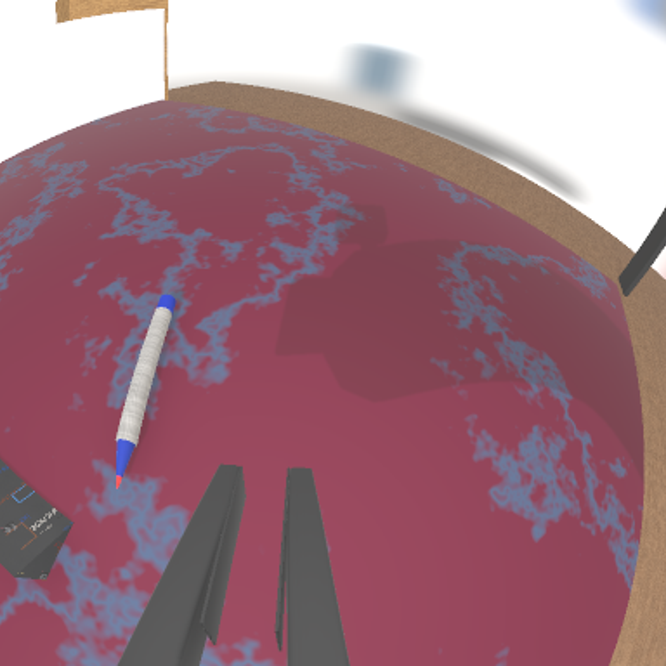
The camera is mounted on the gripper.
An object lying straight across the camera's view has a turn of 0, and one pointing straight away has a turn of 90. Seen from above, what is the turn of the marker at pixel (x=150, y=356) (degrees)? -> 86
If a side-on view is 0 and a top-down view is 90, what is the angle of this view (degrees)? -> 49
